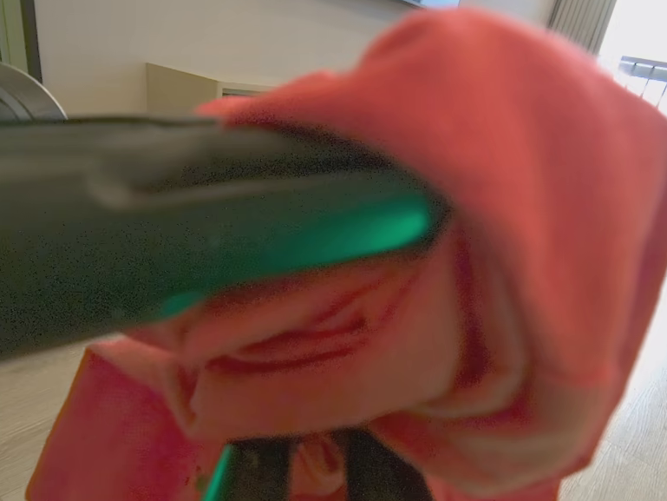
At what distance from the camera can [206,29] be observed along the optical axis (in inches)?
56.32

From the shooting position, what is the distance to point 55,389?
74.0 centimetres

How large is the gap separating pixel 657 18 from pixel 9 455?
3.875m

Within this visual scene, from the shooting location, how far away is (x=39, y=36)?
1115 mm

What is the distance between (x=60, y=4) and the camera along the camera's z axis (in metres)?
1.120

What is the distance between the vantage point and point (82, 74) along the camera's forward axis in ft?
4.021

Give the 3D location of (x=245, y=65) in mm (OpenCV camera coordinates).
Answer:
(-324, -681, 1583)

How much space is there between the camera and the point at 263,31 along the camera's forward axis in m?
1.581

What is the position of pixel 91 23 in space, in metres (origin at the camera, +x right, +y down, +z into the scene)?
(-0.689, -0.645, 1.191)

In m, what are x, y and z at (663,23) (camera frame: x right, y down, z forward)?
(2.137, -1.470, 2.834)

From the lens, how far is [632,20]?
9.612 ft

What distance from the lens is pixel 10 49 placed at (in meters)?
1.118

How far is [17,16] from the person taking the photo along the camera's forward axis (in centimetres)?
109.9
